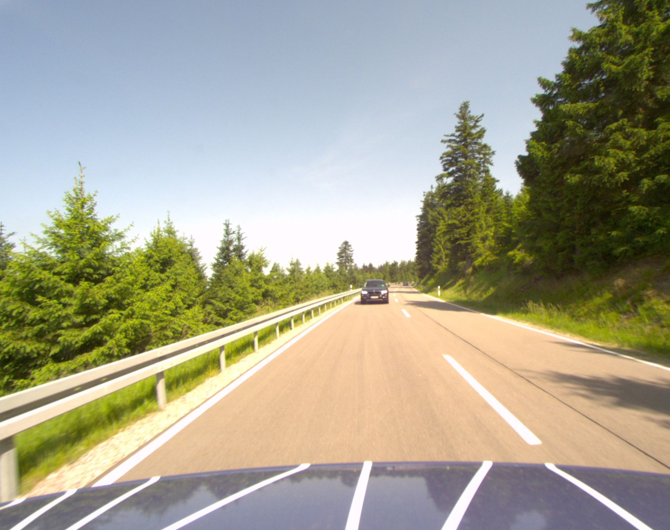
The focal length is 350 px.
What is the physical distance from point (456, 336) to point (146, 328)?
9975mm

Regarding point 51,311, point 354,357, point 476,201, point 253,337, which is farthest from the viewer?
point 476,201

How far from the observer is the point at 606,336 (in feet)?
29.1

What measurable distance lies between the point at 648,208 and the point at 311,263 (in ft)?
222

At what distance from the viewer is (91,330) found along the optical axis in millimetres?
10875

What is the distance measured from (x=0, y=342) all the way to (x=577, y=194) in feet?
63.1

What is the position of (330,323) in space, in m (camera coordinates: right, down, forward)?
(-0.08, 2.39, 14.18)

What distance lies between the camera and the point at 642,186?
13.1 m

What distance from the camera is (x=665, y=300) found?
942 centimetres

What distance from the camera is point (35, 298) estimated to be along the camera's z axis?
1101 cm

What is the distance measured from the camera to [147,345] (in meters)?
12.4

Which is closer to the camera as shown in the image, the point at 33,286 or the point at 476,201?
the point at 33,286

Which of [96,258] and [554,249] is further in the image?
[554,249]

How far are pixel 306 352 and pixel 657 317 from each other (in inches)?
388

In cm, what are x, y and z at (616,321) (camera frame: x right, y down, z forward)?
(897, 177, 1032)

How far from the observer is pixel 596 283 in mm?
13511

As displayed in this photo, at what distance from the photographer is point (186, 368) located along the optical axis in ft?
17.9

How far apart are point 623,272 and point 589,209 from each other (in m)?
2.76

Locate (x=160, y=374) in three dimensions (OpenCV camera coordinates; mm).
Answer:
(-2252, 1456, 4844)

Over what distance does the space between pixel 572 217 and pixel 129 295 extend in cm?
1781

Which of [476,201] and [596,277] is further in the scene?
[476,201]

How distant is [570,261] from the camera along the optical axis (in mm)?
15753

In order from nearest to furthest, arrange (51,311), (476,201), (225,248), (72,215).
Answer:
1. (51,311)
2. (72,215)
3. (225,248)
4. (476,201)
